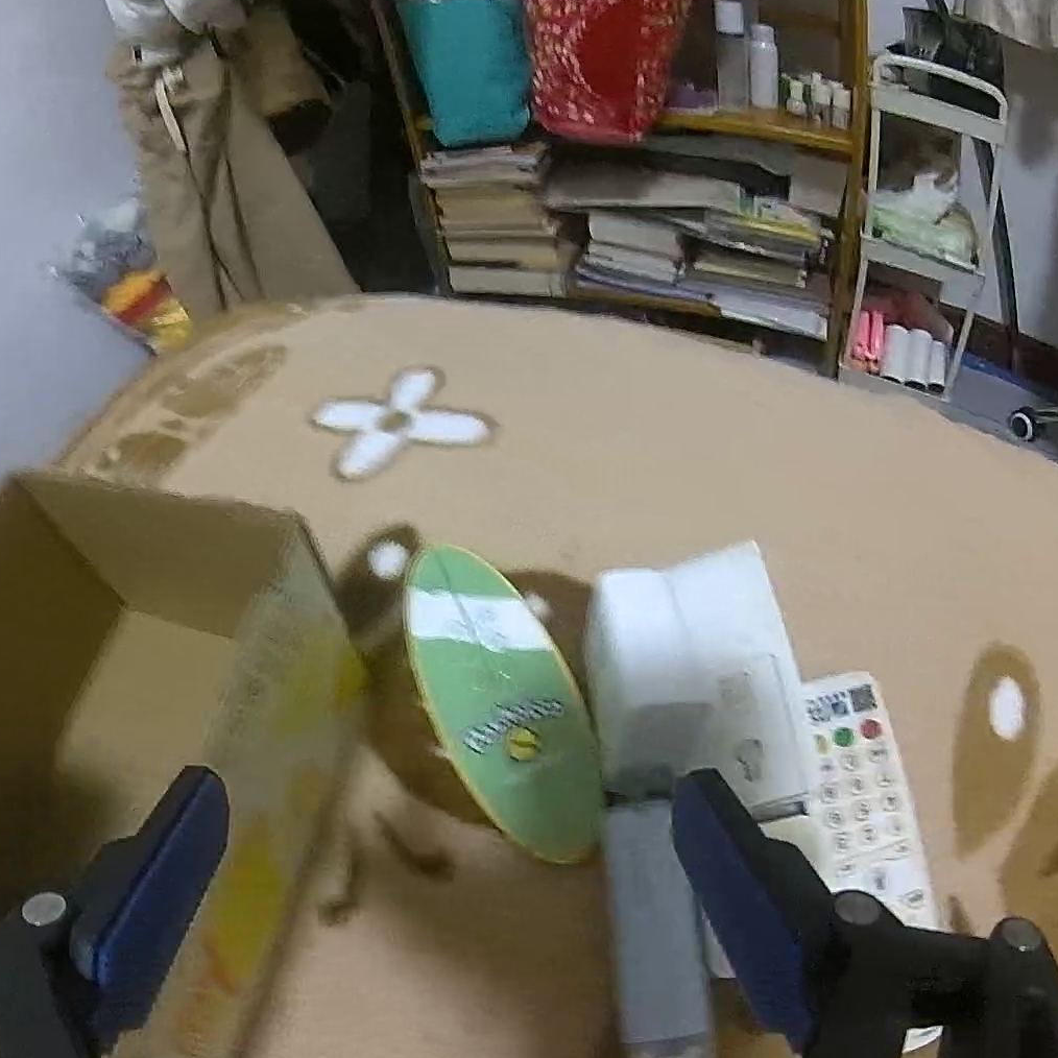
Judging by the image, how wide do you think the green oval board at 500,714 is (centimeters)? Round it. Approximately 6 centimeters
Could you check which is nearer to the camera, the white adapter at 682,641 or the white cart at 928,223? The white adapter
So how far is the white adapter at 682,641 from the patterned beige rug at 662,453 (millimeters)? Approximately 142 millimeters
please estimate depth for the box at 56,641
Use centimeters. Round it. Approximately 25 centimeters
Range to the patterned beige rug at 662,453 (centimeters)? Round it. Approximately 30 centimeters
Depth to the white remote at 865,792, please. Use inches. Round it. Approximately 7 inches
